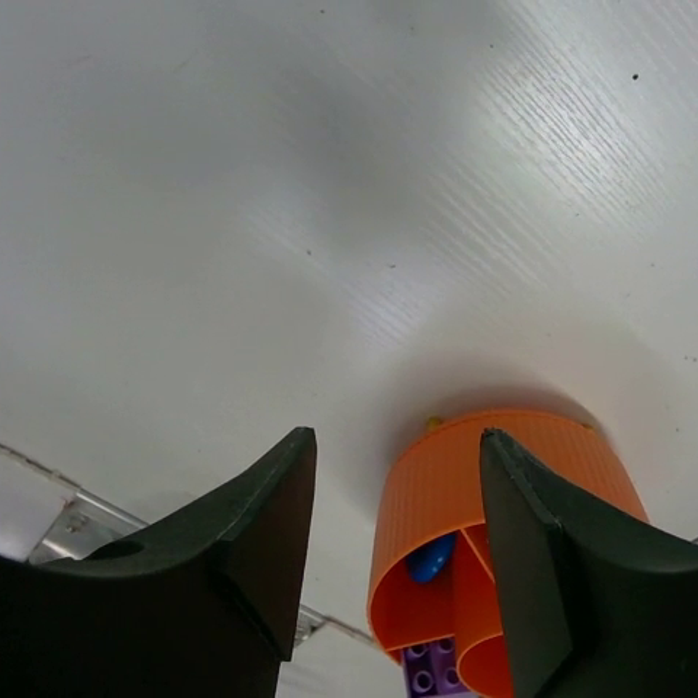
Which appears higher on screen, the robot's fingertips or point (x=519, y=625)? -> the robot's fingertips
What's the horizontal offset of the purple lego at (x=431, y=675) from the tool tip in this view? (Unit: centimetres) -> 1.5 right
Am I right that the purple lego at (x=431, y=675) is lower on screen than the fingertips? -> yes
